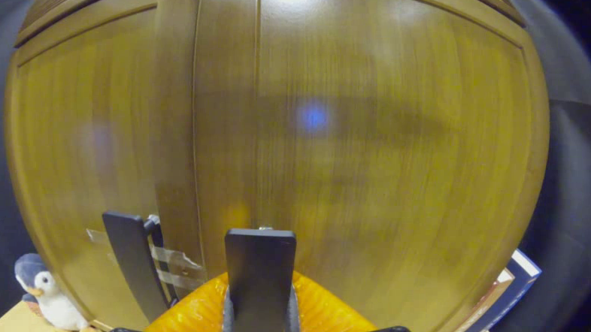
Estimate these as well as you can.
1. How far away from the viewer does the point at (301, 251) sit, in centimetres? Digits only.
14.1
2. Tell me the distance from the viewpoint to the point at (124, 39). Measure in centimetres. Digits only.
10.9
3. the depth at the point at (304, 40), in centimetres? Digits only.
11.2
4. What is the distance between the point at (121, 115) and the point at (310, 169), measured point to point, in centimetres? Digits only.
12.7
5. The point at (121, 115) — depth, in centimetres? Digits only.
12.3
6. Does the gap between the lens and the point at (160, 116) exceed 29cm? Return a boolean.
False
